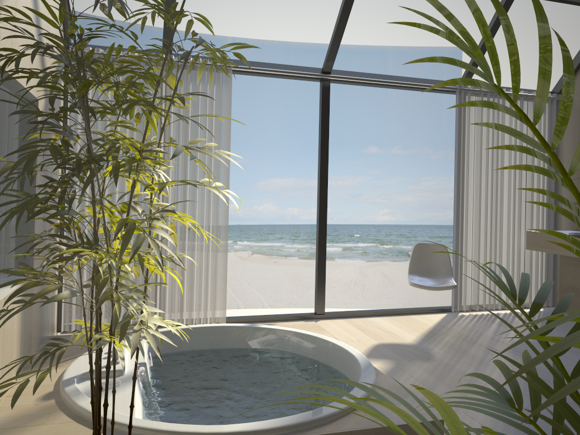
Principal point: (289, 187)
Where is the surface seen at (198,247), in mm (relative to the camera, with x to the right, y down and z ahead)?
(-715, 472, 3919)

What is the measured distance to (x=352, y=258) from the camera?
14.9 meters

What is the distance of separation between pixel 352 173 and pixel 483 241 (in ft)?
33.8

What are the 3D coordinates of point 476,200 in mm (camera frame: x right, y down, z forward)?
(1730, 119, 4648)

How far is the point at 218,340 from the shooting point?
3.38 m

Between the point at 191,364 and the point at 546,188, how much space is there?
3.73 meters

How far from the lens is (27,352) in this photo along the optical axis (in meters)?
2.69

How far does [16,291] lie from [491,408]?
3.69 ft

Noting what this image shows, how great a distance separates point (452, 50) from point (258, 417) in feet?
47.4

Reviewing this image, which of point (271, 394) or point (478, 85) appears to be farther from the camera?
point (271, 394)

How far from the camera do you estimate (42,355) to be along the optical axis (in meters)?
1.31

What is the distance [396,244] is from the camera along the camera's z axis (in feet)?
48.9

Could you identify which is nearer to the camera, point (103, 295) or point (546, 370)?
point (103, 295)

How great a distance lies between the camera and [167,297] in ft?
12.7

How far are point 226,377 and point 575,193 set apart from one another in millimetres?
2591

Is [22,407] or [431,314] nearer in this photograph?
[22,407]

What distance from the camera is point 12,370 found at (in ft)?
7.74

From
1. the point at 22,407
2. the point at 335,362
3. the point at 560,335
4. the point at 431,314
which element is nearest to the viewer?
the point at 22,407

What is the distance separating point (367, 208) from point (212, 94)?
11482 mm

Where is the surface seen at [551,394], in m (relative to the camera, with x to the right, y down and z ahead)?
(0.33, 0.26, 0.63)

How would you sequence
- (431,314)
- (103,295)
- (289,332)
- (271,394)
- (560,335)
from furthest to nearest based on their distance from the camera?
(431,314) > (560,335) > (289,332) > (271,394) > (103,295)

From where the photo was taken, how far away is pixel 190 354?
323 cm

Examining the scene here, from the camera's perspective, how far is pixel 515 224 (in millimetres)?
4786
